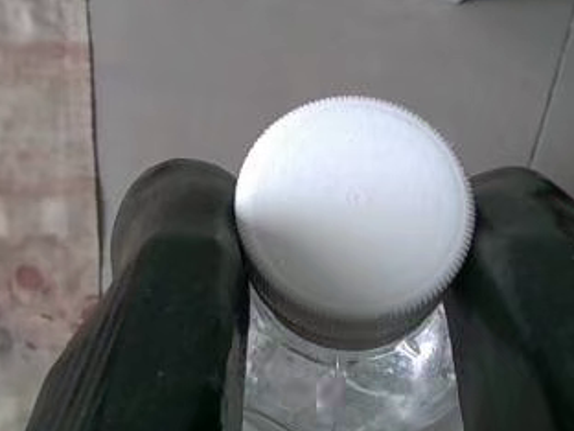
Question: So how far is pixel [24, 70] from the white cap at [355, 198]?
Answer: Estimated: 0.603 m.

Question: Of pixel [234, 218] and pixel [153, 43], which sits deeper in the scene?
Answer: Pixel [153, 43] lies farther out.

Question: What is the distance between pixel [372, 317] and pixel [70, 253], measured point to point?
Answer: My estimate is 0.592 m.

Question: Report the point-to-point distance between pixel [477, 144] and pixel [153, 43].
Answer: Just about 0.294 m.

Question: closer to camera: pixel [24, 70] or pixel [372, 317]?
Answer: That's pixel [372, 317].

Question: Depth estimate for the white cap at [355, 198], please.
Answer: 0.080 m or so.

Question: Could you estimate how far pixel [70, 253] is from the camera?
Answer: Maybe 0.638 m.

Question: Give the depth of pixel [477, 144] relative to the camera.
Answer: 0.645 m.

